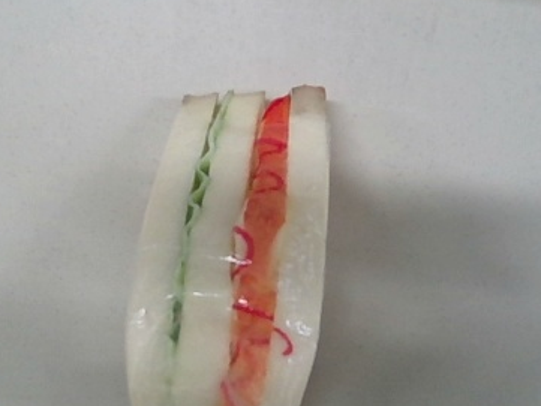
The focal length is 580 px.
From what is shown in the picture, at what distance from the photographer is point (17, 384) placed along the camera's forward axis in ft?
0.761

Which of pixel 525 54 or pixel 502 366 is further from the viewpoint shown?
pixel 502 366

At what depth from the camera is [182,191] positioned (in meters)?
0.156

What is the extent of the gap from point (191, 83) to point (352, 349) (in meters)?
0.117

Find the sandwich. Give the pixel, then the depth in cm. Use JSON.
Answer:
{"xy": [231, 301], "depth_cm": 13.3}

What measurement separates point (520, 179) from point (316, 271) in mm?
108

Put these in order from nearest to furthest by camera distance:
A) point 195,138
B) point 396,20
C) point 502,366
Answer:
1. point 195,138
2. point 396,20
3. point 502,366

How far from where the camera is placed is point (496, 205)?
0.695 ft

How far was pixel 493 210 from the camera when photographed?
0.696 feet

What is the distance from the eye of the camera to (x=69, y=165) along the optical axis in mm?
214

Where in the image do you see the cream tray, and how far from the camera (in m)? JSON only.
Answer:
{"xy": [523, 195], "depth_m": 0.211}

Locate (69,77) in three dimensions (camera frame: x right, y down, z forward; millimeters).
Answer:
(-71, -44, 208)

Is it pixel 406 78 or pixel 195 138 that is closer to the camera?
pixel 195 138

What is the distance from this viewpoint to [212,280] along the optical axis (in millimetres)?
136

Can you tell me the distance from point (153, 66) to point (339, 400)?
14.6 centimetres

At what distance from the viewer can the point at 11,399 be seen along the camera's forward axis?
23.4 centimetres

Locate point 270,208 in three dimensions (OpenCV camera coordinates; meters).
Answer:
(0.000, 0.002, 0.150)

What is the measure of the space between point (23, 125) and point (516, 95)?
17.4 cm

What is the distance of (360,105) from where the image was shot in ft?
0.679
